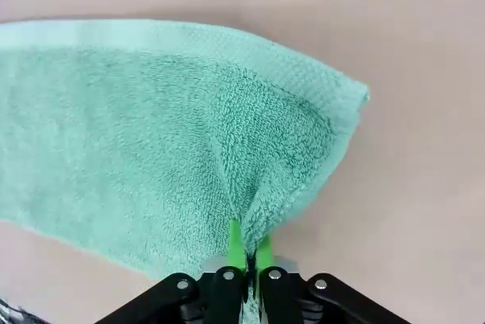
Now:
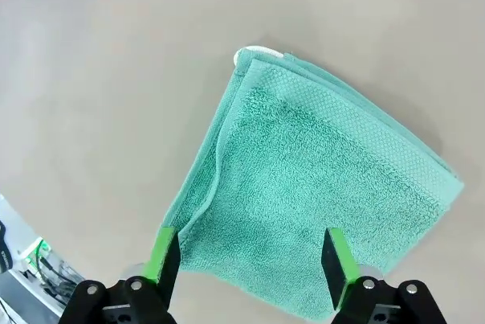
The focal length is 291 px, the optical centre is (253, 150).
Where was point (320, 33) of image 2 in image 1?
out of view
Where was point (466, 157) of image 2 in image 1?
[105, 10]
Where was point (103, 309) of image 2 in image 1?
on the gripper
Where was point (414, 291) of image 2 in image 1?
on the gripper
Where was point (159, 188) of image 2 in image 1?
out of view
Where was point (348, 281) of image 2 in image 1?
on the gripper
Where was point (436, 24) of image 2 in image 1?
out of view
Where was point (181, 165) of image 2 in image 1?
out of view
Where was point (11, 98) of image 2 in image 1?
out of view
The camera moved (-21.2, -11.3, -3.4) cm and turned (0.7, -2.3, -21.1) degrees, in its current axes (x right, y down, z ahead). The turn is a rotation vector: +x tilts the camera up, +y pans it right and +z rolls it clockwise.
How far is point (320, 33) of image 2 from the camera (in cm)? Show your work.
Same point in image 1: out of view, so can't triangulate
Depth: about 17.7 cm
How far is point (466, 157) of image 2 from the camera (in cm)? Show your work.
Same point in image 1: (105, 10)
Lens distortion: too large to triangulate
Depth: about 18.2 cm
